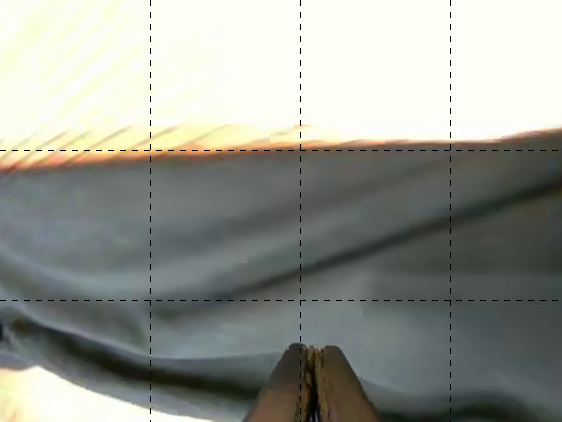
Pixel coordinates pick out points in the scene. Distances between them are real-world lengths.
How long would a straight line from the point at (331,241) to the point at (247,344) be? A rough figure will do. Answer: Approx. 3 in
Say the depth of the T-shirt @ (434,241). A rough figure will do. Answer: Approx. 6 in
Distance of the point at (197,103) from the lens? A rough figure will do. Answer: Approx. 7 in
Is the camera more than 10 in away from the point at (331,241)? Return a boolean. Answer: False
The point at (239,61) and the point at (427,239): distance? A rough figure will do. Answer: Approx. 4 in
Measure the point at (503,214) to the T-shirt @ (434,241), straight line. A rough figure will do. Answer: Approx. 1 in
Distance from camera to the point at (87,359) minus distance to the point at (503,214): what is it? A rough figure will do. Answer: Approx. 7 in
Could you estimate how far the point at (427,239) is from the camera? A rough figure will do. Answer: Approx. 6 in
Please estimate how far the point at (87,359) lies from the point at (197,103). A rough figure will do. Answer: Approx. 8 in
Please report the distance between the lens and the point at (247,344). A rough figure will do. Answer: Approx. 8 in
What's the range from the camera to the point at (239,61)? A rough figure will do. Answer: Approx. 7 in
